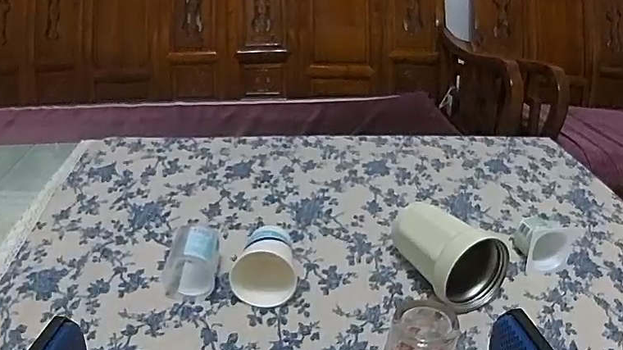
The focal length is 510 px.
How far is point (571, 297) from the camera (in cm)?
52.9
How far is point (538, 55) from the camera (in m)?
1.571
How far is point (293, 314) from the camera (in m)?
0.523
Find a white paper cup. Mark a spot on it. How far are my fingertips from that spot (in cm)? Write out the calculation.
Where the fingertips would meet: at (288, 307), depth ≈ 13.1 cm
White paper cup: at (265, 271), depth ≈ 52.3 cm
Ahead = object depth − fingertip depth = 52.3 − 13.1 = 39.2 cm
Right of the fingertips ≈ -2.5 cm
Down from the fingertips ≈ 6.6 cm
Distance = √(ahead² + right² + down²) = √(39.2² + (-2.5)² + 6.6²) = 39.8 cm
